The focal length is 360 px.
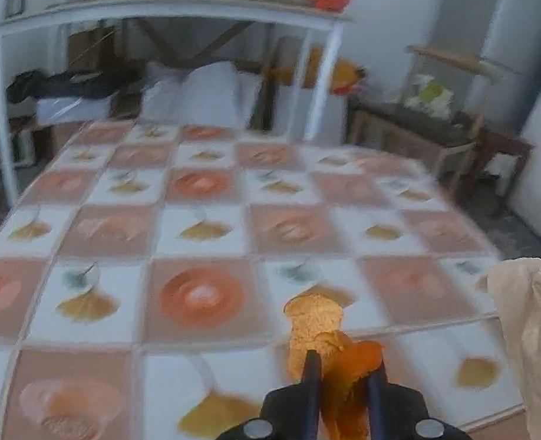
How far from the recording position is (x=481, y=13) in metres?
1.576

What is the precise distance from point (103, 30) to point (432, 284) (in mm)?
1880

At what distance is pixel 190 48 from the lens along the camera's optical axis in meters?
2.058

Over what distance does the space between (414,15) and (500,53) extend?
729 millimetres

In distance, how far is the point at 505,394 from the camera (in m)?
0.211

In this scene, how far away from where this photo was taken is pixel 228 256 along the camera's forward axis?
329 millimetres

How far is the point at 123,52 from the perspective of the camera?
6.408 feet

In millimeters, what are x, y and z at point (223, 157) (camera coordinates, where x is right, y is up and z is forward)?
(-71, 93, 531)

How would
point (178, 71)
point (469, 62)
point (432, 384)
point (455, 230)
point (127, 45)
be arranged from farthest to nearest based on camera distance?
point (127, 45) > point (178, 71) > point (469, 62) > point (455, 230) > point (432, 384)

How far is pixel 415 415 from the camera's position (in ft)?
0.236

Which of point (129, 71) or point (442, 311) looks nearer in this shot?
point (442, 311)

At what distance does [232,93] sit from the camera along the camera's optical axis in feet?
5.096

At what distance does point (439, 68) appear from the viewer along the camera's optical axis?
6.619 feet

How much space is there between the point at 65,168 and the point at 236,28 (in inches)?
62.47

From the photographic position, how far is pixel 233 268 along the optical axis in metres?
0.316

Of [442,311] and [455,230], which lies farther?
[455,230]

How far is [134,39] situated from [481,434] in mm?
2377

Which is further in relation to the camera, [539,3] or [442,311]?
[539,3]

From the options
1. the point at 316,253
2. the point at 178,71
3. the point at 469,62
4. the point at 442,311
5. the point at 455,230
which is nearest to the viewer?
the point at 442,311

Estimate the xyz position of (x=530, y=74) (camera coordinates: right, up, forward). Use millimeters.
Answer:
(1476, 958, 1638)

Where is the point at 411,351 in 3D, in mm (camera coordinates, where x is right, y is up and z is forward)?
(107, -101, 250)

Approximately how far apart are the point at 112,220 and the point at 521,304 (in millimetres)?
381

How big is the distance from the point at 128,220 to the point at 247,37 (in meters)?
2.047
